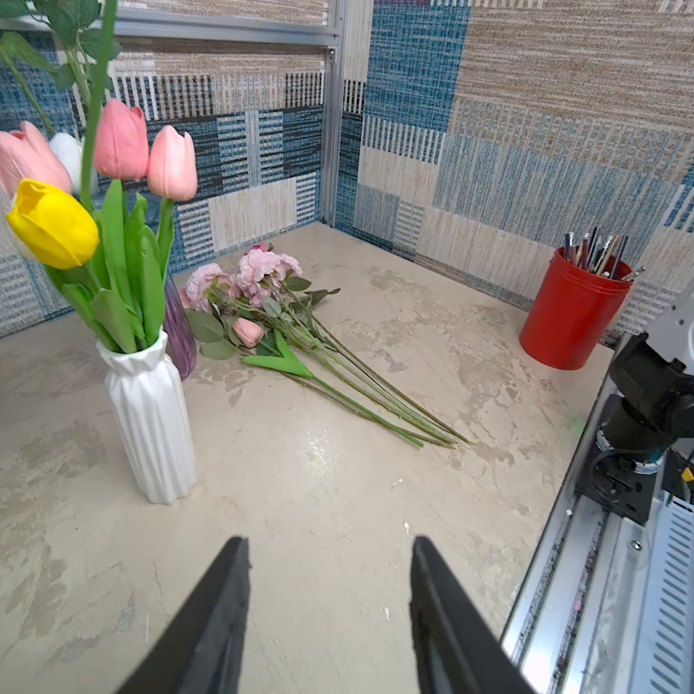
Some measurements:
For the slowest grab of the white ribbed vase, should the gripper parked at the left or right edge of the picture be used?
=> Right
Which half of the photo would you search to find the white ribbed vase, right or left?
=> Left
